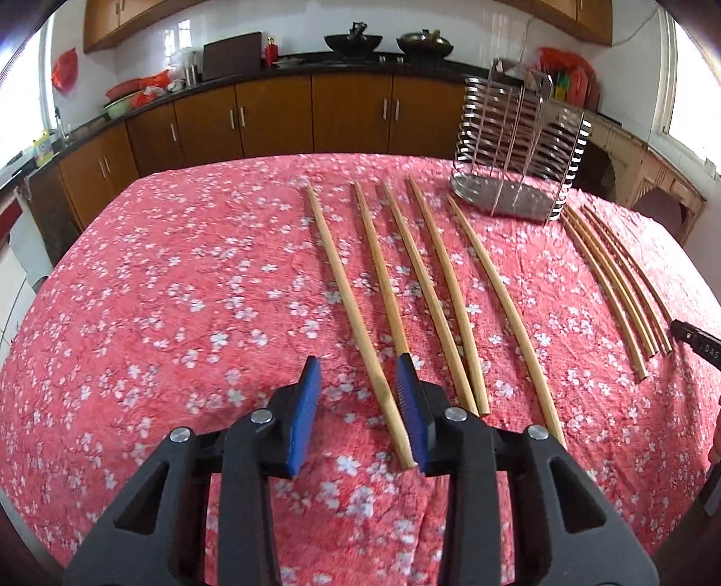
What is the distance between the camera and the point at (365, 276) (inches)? Close to 7.4 inches.
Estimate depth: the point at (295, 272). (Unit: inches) Estimated at 7.4 inches.
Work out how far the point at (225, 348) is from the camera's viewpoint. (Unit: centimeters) Around 14.4 centimeters.
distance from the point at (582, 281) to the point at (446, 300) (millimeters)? About 149 millimeters apart.
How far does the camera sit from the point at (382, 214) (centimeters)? 24.3 centimeters from the camera.
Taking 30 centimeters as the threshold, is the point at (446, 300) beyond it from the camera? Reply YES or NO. NO
